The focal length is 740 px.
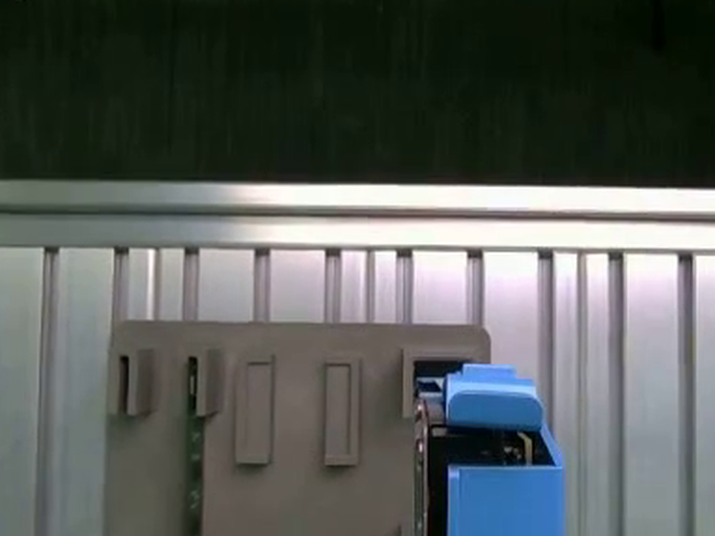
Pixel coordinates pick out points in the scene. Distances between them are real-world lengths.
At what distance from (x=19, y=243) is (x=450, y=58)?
945mm

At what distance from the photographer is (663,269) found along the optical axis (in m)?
0.402

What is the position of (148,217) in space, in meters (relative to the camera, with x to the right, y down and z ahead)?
(-0.116, -0.028, 0.426)

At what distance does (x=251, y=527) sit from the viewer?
395 mm

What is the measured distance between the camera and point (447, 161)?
123.0 centimetres

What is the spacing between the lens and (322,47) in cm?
126.4

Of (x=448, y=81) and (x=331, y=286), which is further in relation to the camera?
(x=448, y=81)

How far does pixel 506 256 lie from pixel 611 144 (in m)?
0.896

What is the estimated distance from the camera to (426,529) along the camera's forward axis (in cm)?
12.1

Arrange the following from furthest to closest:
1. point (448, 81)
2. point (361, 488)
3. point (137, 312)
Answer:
point (448, 81) > point (137, 312) > point (361, 488)

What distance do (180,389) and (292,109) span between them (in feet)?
3.011

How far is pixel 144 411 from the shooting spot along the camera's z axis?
15.57 inches

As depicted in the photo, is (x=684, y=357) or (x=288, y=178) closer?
(x=684, y=357)

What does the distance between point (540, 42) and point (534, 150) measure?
18.4cm

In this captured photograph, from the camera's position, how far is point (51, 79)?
130.0 cm

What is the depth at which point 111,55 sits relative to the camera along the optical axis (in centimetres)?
129.4

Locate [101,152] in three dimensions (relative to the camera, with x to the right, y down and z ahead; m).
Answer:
(-0.421, -0.191, 1.282)

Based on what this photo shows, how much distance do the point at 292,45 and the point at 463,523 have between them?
48.52 inches

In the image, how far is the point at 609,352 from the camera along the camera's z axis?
400mm

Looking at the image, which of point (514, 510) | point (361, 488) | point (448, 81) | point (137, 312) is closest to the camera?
point (514, 510)

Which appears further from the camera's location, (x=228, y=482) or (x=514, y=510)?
(x=228, y=482)

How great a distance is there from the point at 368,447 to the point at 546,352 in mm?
111

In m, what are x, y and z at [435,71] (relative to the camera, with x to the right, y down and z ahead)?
(0.133, -0.326, 1.245)
